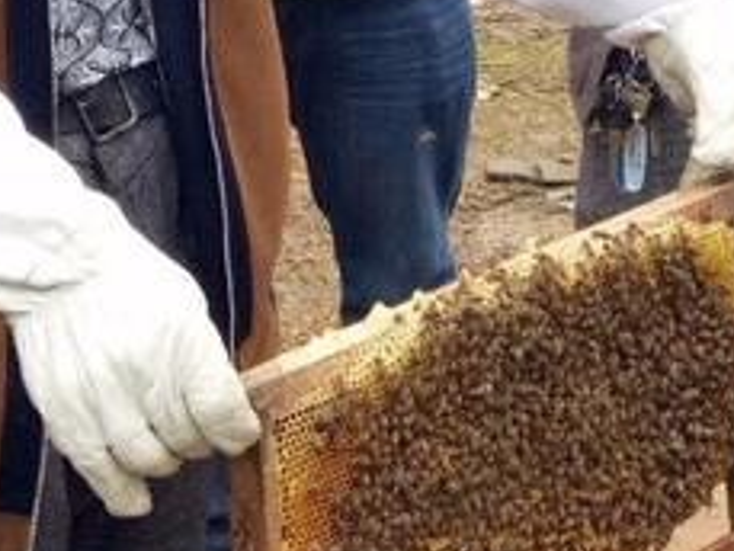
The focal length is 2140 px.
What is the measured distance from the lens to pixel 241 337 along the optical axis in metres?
2.33

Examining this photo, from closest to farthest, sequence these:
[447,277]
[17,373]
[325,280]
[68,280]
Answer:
[68,280] → [17,373] → [447,277] → [325,280]

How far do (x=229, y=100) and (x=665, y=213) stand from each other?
18.6 inches

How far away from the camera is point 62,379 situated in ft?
5.77

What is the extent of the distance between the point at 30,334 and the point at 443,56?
2013 mm

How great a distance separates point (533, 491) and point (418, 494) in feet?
0.53

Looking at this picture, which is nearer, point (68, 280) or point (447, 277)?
point (68, 280)

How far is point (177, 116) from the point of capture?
7.23ft

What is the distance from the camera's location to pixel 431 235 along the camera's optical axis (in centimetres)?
381

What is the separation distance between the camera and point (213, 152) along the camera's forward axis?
7.26 ft

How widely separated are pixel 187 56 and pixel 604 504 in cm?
65

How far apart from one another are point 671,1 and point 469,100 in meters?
1.51

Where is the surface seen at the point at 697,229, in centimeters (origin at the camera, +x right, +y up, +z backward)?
(36, 5, -231)

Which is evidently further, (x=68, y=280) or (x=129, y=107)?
(x=129, y=107)

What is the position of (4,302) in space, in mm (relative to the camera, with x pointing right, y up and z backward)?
(-289, -23, -1764)

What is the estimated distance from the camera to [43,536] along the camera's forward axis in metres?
2.23

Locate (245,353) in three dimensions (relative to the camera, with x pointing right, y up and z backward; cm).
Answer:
(-13, -9, -235)

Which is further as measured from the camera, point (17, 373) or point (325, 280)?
point (325, 280)

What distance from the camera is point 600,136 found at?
2.88 meters

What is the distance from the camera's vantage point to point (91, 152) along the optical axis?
2.18m

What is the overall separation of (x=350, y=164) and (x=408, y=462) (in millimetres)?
1668

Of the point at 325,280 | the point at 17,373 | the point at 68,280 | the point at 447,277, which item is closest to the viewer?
the point at 68,280

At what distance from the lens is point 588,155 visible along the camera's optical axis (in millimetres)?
2968
